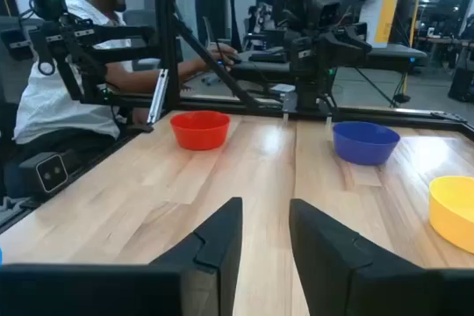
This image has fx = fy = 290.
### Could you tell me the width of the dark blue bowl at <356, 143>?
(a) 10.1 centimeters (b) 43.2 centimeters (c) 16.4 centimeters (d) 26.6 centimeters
a

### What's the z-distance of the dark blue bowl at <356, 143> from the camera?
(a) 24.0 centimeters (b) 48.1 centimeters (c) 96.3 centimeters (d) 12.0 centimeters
b

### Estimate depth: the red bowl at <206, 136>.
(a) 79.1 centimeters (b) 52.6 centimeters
b

